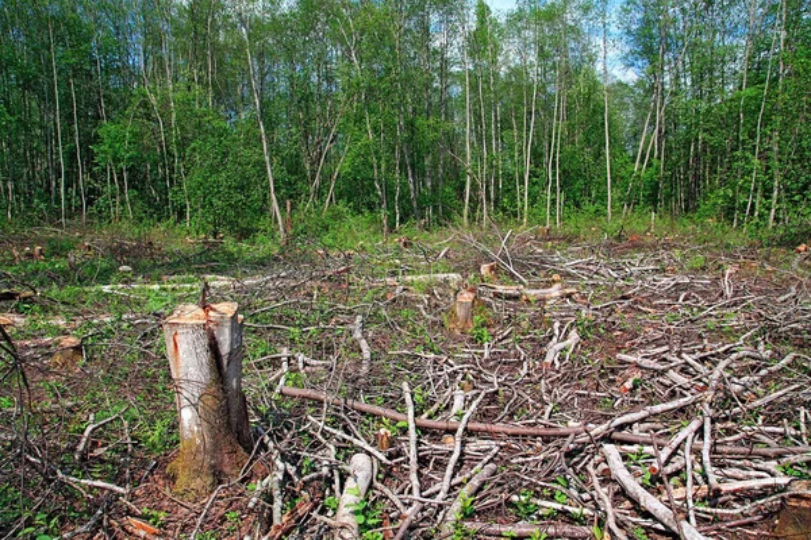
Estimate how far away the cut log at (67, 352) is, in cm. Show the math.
Edges: (67, 335), (67, 368)
Real size ≈ 29.8 cm
Size in the image = 368 - 335 = 33 px
Focal length ≈ 480 px
Depth = focal length × real size / size in the image = 480 × 29.8 / 33 = 433.5 cm
